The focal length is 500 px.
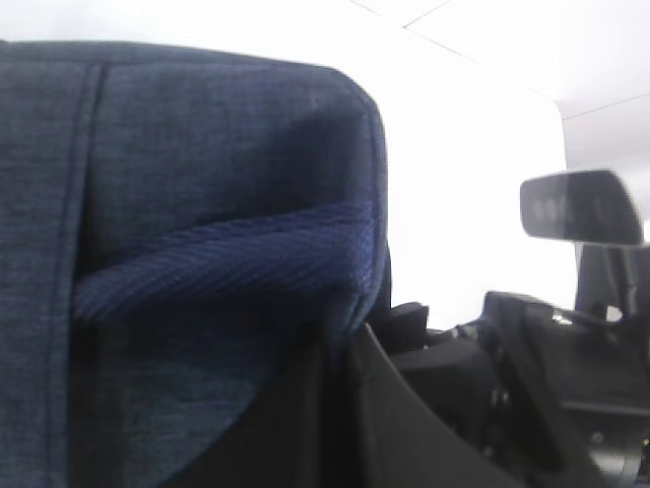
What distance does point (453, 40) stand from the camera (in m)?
0.572

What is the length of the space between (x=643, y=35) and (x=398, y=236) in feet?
1.277

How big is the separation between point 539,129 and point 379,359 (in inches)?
26.67

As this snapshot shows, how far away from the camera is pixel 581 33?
0.577 m

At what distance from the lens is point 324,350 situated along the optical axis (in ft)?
0.335

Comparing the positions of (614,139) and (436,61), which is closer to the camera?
(436,61)

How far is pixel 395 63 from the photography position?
0.515 m

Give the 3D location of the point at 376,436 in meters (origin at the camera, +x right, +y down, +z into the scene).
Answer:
(0.007, 0.030, 0.073)

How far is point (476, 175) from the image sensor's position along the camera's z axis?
581mm

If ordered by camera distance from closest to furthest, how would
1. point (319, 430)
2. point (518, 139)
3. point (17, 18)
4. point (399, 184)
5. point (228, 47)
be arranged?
1. point (319, 430)
2. point (17, 18)
3. point (228, 47)
4. point (399, 184)
5. point (518, 139)

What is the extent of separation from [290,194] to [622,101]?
784 millimetres

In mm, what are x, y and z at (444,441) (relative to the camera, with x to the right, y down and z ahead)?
(17, 30, 72)

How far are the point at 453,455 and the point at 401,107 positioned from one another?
474mm

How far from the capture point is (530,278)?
625 millimetres

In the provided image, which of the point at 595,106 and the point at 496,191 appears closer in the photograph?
the point at 496,191

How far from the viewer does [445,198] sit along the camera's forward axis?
1.764ft

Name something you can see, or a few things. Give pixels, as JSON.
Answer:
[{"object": "folded strap", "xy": [223, 259]}]

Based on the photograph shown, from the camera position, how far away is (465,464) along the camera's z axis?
6.6cm
